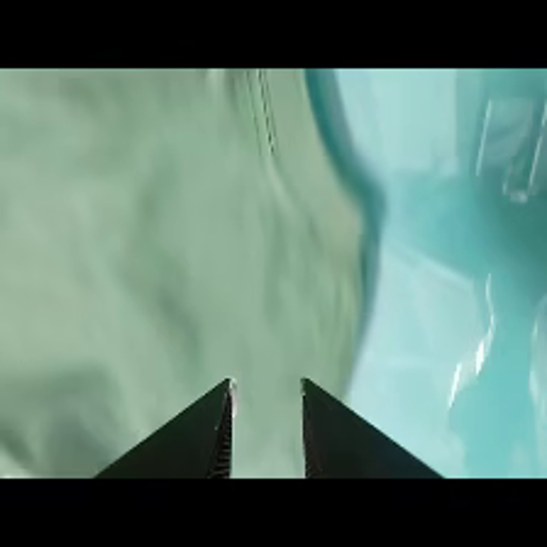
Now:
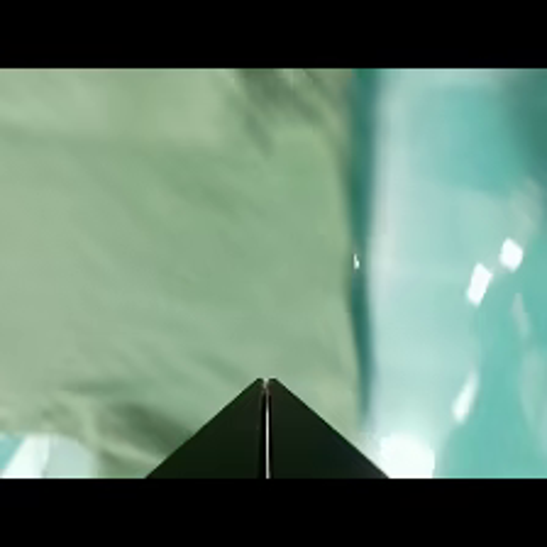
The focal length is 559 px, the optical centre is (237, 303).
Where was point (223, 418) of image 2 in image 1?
on the gripper
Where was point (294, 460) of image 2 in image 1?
on the gripper
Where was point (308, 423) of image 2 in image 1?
on the gripper
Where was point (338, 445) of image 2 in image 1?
on the gripper
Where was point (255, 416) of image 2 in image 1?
on the gripper
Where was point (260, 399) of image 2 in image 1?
on the gripper
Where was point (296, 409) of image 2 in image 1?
on the gripper
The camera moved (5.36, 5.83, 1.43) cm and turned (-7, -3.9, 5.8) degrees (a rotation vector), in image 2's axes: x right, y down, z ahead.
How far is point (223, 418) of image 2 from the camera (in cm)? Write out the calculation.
Same point in image 1: it moves with the camera, so can't triangulate
Estimated depth ~ 13.3 cm
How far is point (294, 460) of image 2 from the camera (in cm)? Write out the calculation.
Same point in image 1: it moves with the camera, so can't triangulate
Estimated depth ~ 11.2 cm
